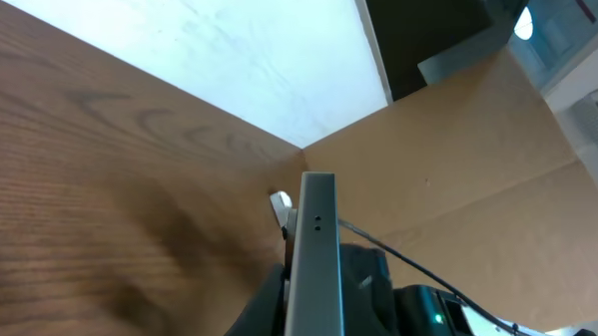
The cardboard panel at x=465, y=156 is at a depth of 1.02 m.
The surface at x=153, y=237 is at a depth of 0.41 m.
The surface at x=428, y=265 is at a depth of 1.03 m.
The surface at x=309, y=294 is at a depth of 0.07 m.
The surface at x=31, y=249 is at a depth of 0.28 m.
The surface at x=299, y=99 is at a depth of 0.86 m.
